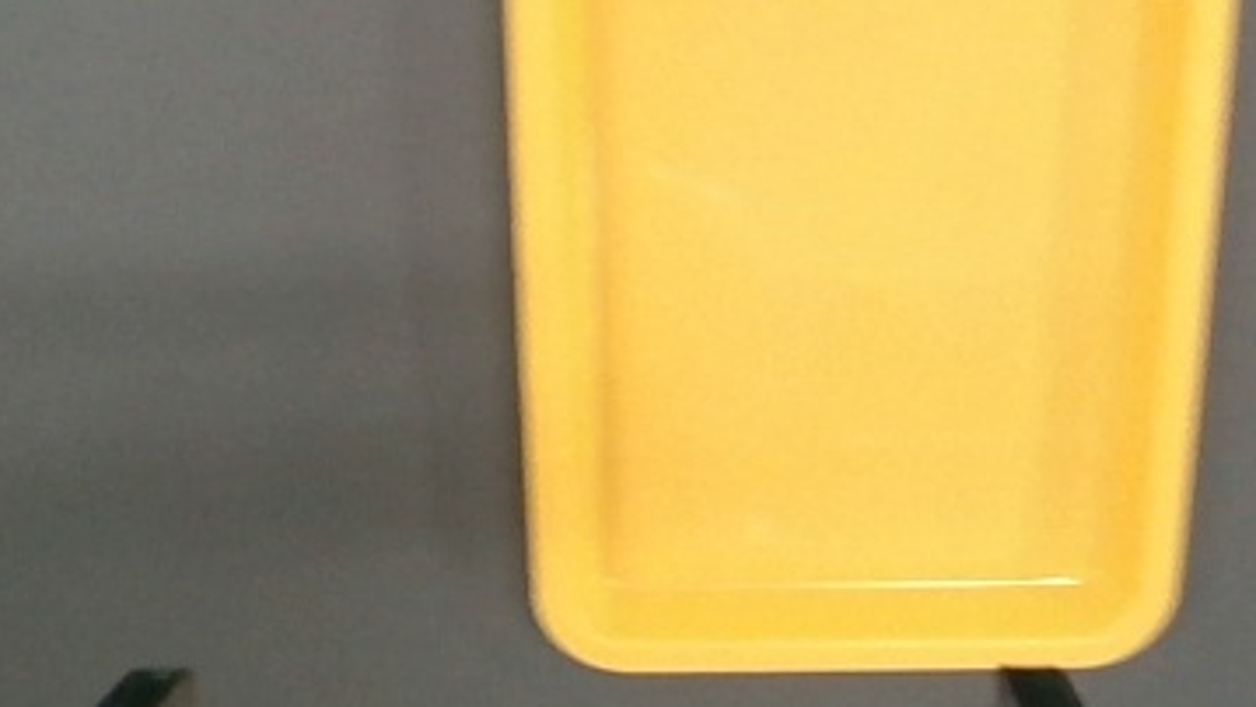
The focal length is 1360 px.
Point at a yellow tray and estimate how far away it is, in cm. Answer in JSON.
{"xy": [872, 113], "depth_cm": 53.1}
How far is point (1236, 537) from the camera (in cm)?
58.0
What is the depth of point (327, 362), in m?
0.566
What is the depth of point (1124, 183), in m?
0.537
